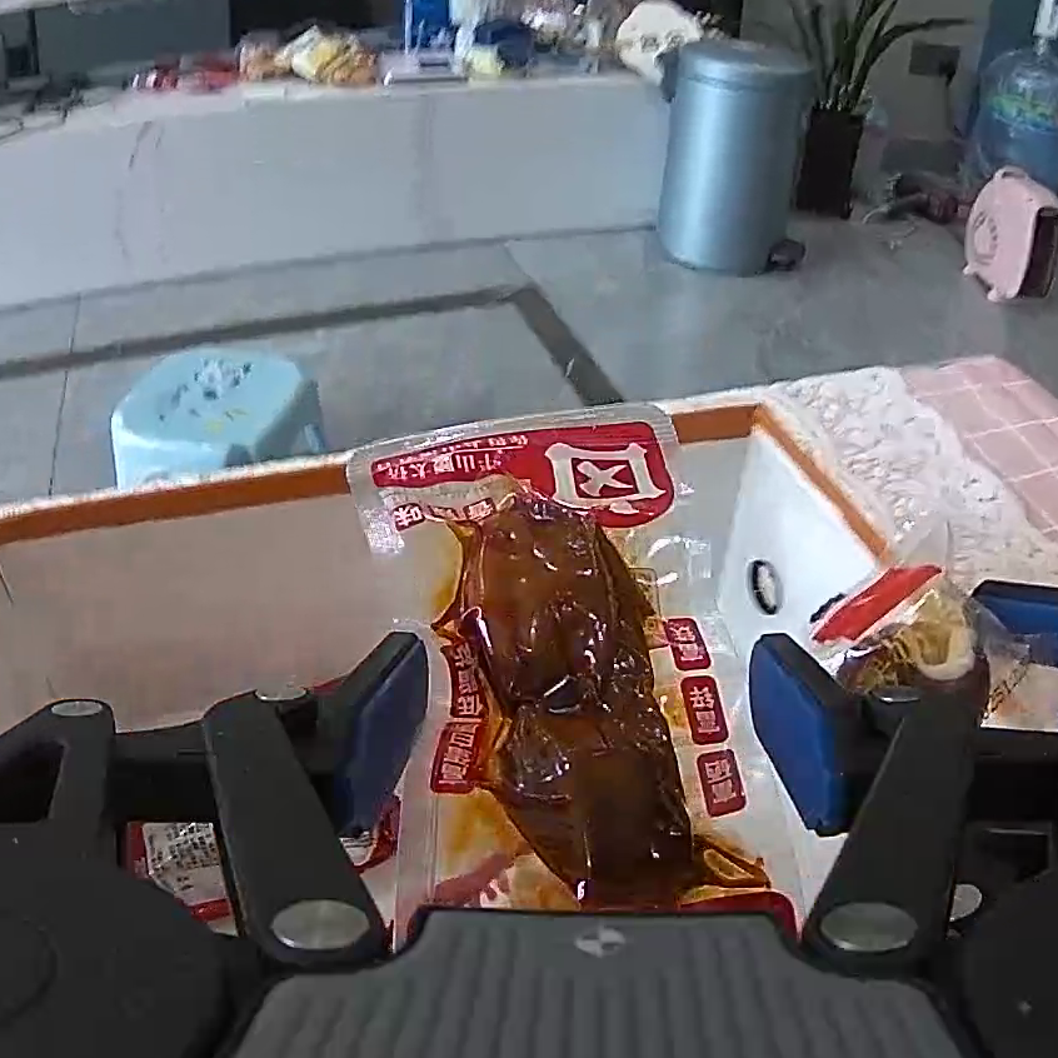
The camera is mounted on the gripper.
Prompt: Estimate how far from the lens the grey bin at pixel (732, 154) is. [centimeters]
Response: That's 157.7 centimeters.

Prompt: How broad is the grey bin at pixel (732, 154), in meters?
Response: It's about 0.244 meters across.

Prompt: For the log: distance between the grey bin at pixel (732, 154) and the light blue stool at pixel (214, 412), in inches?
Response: It's about 39.8 inches.

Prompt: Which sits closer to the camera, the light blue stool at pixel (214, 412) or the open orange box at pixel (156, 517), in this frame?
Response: I'd say the open orange box.

